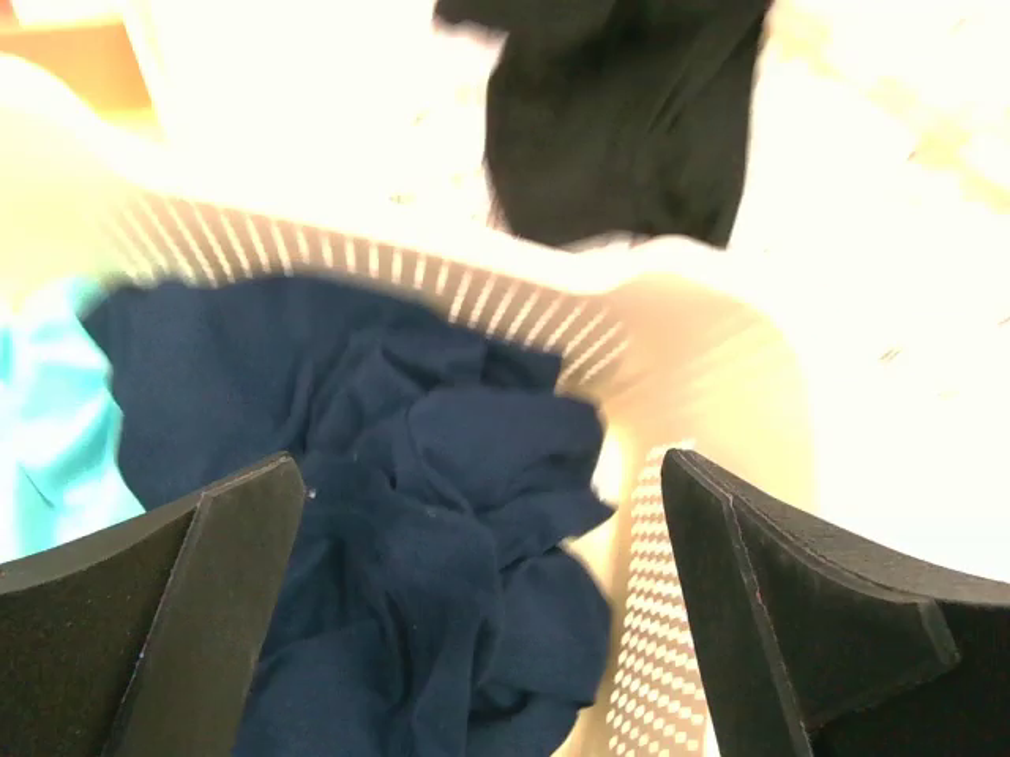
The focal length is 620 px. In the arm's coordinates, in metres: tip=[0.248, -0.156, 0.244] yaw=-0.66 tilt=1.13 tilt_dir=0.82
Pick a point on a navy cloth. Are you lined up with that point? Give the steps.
Navy cloth: at (439, 631)
Going straight down, the gripper lands at: (446, 491)
Gap right in the picture ≈ -0.003 m
Gap up in the picture ≈ -0.047 m
Picture right, in the arm's axes = (cos(yaw), sin(yaw)) = (cos(-0.66), sin(-0.66)) = (0.790, -0.613)
Picture up, in the arm's axes = (-sin(yaw), cos(yaw)) = (0.613, 0.790)
Move = gap right × picture right + gap up × picture up = -0.003 × (0.790, -0.613) + (-0.047) × (0.613, 0.790) = (-0.031, -0.035) m
Goal = tip + move = (0.248, -0.156) + (-0.031, -0.035) = (0.217, -0.191) m
Length of the move = √((-0.031)² + (-0.035)²) = 0.047 m
Lined up (within 0.02 m)? 0.047 ≥ 0.02, so no
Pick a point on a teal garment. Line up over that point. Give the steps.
Teal garment: at (65, 489)
Going straight down, the gripper lands at: (446, 491)
Gap right in the picture ≈ -0.169 m
Gap up in the picture ≈ 0.006 m
Picture right, in the arm's axes = (cos(yaw), sin(yaw)) = (cos(-0.66), sin(-0.66)) = (0.790, -0.613)
Picture up, in the arm's axes = (-sin(yaw), cos(yaw)) = (0.613, 0.790)
Move = gap right × picture right + gap up × picture up = -0.169 × (0.790, -0.613) + 0.006 × (0.613, 0.790) = (-0.130, 0.108) m
Goal = tip + move = (0.248, -0.156) + (-0.130, 0.108) = (0.118, -0.048) m
Length of the move = √((-0.130)² + 0.108²) = 0.169 m
Already lined up (within 0.02 m)? 0.169 ≥ 0.02, so no
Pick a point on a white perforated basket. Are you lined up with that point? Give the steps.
White perforated basket: at (734, 355)
Going straight down, the gripper lands at: (446, 491)
Gap right in the picture ≈ 0.120 m
Gap up in the picture ≈ 0.058 m
Picture right, in the arm's axes = (cos(yaw), sin(yaw)) = (cos(-0.66), sin(-0.66)) = (0.790, -0.613)
Picture up, in the arm's axes = (-sin(yaw), cos(yaw)) = (0.613, 0.790)
Move = gap right × picture right + gap up × picture up = 0.120 × (0.790, -0.613) + 0.058 × (0.613, 0.790) = (0.130, -0.028) m
Goal = tip + move = (0.248, -0.156) + (0.130, -0.028) = (0.378, -0.184) m
Length of the move = √(0.130² + (-0.028)²) = 0.133 m
Lined up (within 0.02 m)? 0.133 ≥ 0.02, so no
